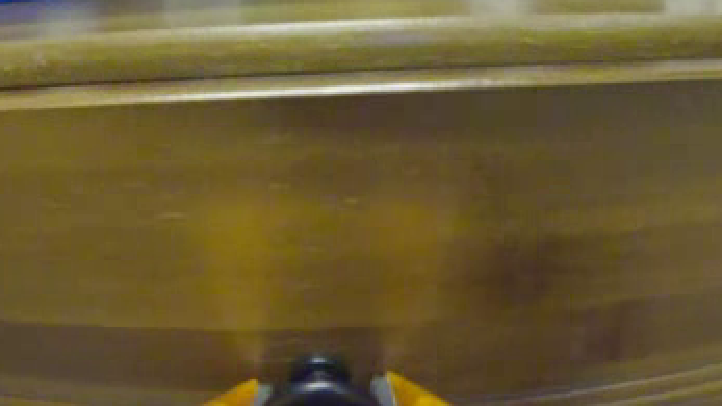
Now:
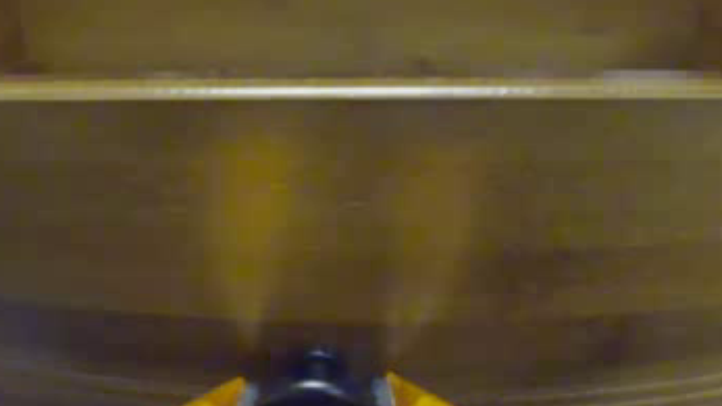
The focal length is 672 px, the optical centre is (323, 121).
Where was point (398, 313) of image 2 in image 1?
moved
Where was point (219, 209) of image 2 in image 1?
moved
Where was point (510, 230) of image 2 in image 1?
moved
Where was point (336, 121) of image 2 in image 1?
moved
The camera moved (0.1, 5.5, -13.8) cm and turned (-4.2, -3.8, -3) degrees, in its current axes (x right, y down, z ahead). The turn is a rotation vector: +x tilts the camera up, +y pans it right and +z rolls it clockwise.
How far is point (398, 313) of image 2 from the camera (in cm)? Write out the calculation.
Match in image 1: it moved, so can't triangulate
Estimated depth ≈ 13.9 cm
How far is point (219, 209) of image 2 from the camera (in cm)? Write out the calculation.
Match in image 1: it moved, so can't triangulate
Estimated depth ≈ 13.1 cm
